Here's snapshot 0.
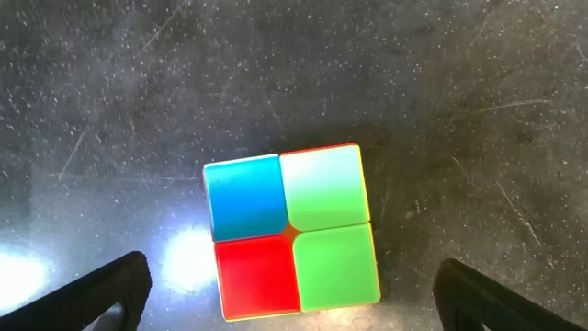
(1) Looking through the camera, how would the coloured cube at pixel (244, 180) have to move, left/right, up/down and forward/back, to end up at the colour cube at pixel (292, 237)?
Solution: 1.5cm to the right, 1.7cm down and 0.1cm back
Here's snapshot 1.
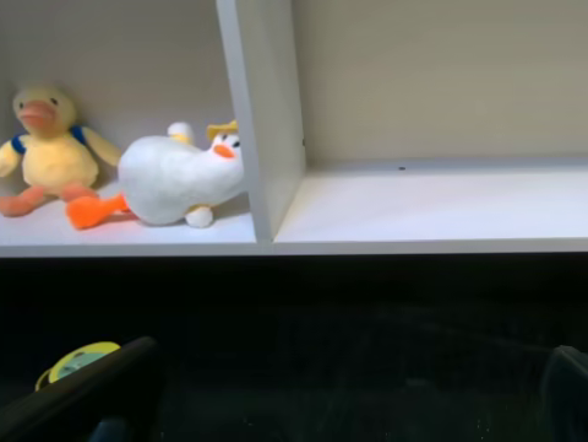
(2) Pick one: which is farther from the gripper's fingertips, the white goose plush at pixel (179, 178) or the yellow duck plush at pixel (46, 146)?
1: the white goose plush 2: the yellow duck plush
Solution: 2
